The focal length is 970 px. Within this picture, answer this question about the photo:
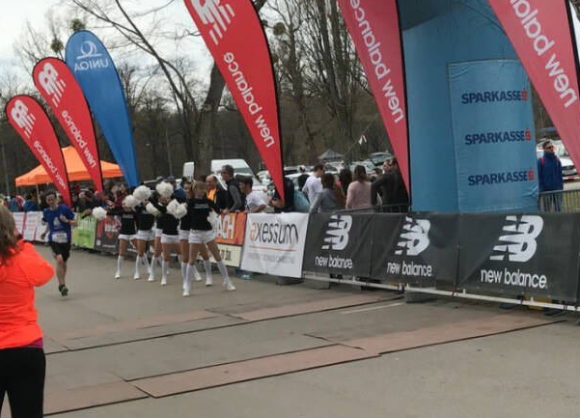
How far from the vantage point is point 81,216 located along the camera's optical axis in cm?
3140

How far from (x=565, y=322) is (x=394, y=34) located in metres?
5.43

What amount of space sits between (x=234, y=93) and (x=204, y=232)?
8.88ft

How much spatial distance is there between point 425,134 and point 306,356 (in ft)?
18.6

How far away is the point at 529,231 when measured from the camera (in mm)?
10453

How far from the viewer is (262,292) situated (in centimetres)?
1525

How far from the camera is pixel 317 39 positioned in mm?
30940

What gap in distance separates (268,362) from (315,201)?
401 inches

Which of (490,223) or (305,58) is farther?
(305,58)

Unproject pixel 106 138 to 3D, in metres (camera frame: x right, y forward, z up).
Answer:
(-4.37, 24.47, 1.69)

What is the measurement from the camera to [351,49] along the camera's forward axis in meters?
30.4

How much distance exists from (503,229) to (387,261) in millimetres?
2627

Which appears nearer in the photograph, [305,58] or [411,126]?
[411,126]

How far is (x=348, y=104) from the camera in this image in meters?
30.9

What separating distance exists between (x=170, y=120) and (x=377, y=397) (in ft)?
223

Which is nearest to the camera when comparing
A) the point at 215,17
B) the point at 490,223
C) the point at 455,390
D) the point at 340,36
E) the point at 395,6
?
the point at 455,390

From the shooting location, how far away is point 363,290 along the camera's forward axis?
45.8 feet

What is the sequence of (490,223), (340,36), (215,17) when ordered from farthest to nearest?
(340,36), (215,17), (490,223)

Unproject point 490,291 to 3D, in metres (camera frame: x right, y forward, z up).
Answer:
(2.34, 11.09, -0.96)

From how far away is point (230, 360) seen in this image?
388 inches

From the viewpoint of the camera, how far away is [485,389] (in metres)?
7.43

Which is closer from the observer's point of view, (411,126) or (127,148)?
(411,126)

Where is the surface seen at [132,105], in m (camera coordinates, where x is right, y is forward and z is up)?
(-9.76, 63.67, 6.50)
